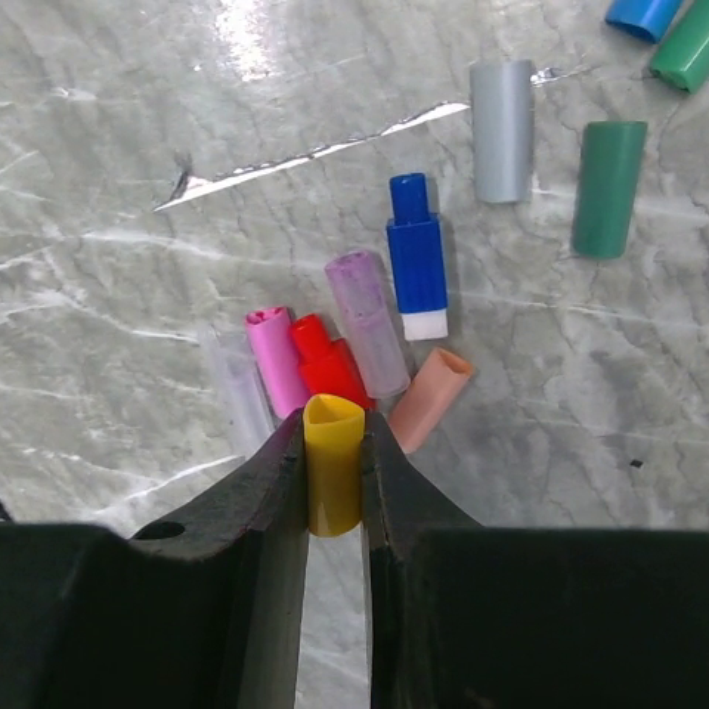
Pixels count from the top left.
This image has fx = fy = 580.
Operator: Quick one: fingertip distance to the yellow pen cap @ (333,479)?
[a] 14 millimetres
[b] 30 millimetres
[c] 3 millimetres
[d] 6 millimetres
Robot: b
